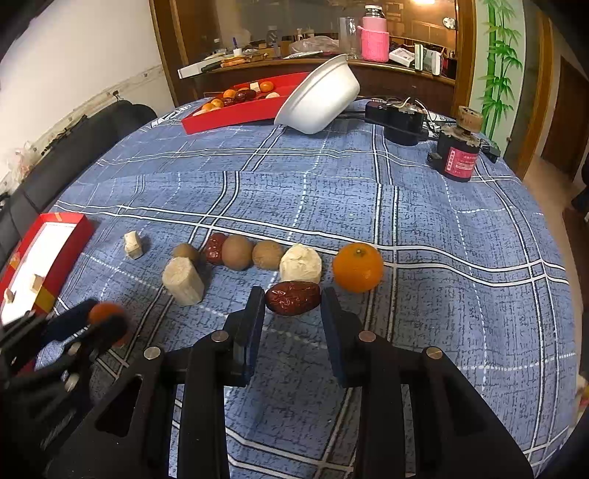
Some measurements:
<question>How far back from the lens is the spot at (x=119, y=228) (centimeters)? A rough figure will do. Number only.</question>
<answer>22</answer>
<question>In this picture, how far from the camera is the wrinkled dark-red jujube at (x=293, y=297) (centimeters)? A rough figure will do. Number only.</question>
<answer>12</answer>
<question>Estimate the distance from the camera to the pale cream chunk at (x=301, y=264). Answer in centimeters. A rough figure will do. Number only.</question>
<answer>15</answer>
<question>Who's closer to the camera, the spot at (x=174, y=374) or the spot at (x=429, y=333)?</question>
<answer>spot at (x=174, y=374)</answer>
